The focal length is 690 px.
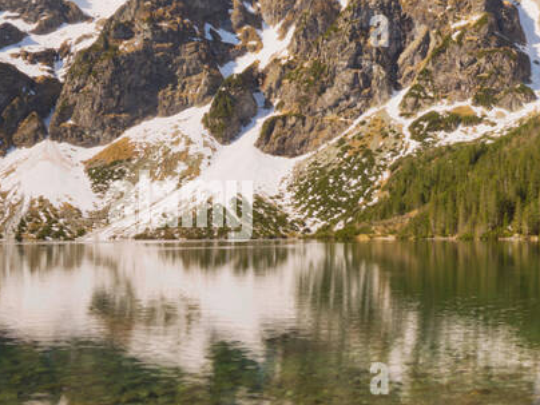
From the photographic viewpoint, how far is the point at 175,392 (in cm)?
2483

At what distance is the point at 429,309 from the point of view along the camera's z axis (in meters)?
51.3

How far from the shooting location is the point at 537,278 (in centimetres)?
7844

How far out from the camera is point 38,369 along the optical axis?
28.3 m

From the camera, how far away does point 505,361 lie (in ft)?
102

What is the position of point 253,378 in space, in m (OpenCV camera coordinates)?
(-0.80, 7.21, 27.35)

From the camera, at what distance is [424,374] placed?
2812 centimetres

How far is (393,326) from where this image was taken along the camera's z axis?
139 ft

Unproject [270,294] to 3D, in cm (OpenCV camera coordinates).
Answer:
(-30, 883, 6418)

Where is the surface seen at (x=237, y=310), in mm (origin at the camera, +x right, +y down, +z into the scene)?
(-2707, 8241, 50881)

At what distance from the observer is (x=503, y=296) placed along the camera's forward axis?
60206 millimetres

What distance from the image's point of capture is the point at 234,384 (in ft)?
86.4
